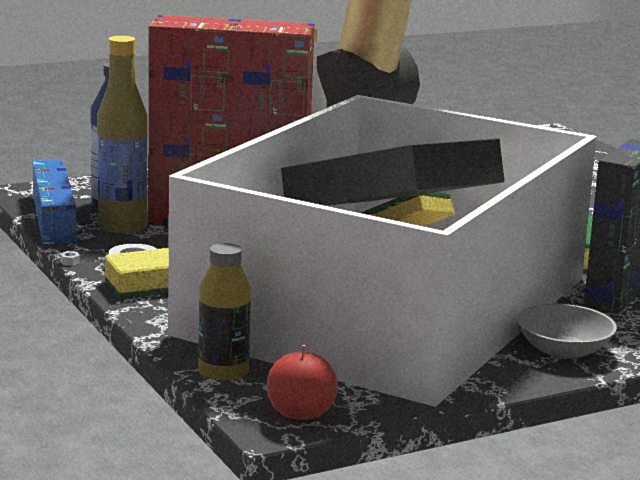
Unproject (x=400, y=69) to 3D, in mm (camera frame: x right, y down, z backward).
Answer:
(107, -226, -2047)

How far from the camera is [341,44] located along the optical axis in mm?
2030

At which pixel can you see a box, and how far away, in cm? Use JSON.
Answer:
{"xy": [615, 232], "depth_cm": 164.8}

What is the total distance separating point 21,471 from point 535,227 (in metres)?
1.704

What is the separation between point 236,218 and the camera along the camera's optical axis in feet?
4.892

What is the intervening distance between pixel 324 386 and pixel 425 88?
4.758m

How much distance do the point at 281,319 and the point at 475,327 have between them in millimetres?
188

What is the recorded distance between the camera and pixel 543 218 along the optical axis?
1.609 metres

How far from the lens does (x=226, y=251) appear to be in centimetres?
145.0

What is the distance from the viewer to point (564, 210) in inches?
65.60

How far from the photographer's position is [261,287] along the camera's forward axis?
4.920ft

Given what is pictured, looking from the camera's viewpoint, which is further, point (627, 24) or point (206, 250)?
point (627, 24)

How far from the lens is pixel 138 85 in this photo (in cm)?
593.1

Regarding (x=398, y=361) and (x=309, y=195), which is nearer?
(x=398, y=361)

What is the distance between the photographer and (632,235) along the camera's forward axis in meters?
1.660

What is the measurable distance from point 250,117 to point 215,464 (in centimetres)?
138.1

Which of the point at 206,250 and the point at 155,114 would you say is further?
the point at 155,114

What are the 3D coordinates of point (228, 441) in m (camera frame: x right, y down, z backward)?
(-0.081, 0.178, -1.364)
